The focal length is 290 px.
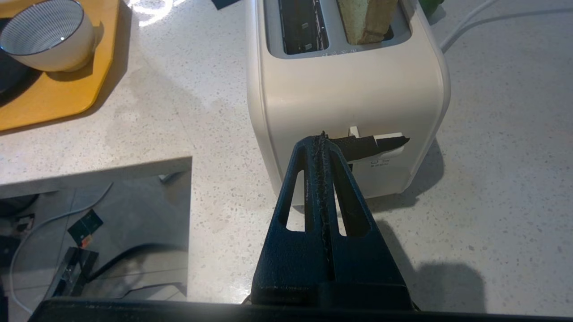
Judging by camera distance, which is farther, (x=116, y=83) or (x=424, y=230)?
(x=116, y=83)

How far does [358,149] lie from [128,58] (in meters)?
0.433

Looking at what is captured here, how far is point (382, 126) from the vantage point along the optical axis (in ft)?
0.571

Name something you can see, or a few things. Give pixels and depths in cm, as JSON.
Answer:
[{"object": "toaster", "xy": [344, 98], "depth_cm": 16.7}, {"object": "bread", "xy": [367, 20], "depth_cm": 17.1}, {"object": "lever", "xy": [371, 143], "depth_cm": 16.6}]

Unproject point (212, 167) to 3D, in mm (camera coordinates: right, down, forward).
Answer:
(-92, 6, 348)

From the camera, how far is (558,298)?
0.832 ft

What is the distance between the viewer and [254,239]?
1.000ft

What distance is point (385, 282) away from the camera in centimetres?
7.1

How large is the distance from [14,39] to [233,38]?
31.6 centimetres

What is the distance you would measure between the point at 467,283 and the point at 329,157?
9.69 inches

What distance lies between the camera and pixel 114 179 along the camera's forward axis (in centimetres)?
38.6

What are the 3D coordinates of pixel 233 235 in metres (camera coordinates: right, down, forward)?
(-0.059, 0.079, 0.309)

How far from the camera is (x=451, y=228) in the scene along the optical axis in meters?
0.289

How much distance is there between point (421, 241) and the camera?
0.940 feet

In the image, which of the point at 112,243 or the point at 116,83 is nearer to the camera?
the point at 116,83

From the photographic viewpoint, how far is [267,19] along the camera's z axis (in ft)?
0.676

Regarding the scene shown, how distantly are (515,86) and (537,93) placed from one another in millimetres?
24

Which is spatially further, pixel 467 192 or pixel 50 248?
pixel 50 248
